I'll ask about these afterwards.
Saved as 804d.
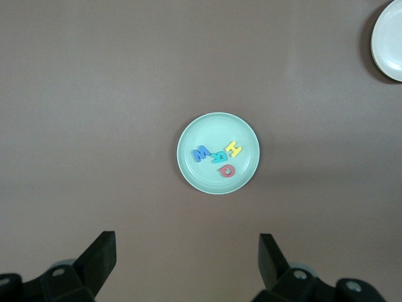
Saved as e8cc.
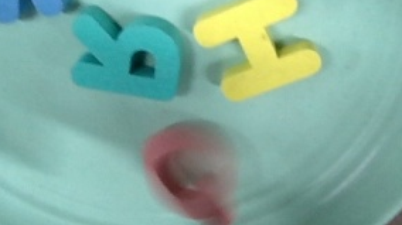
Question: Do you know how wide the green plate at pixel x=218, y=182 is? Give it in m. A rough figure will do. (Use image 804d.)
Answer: Around 0.20 m.

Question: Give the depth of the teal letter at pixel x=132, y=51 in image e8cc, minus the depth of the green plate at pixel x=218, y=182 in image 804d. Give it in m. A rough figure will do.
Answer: -0.45 m.

